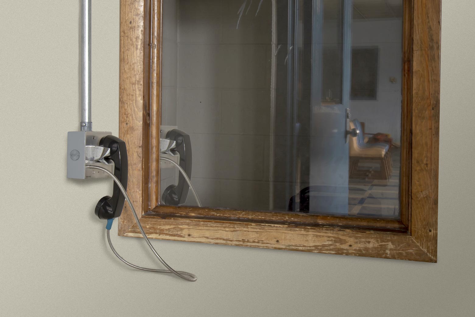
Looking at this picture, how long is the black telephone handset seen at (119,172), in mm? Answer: Approximately 202 mm
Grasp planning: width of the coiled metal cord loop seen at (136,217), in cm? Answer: Approximately 26.0 cm
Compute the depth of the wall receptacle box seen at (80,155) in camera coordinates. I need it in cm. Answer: Approximately 159.5 cm
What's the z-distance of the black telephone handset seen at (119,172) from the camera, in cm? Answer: Approximately 160.2 cm
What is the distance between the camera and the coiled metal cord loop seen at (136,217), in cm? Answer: Approximately 160.3 cm
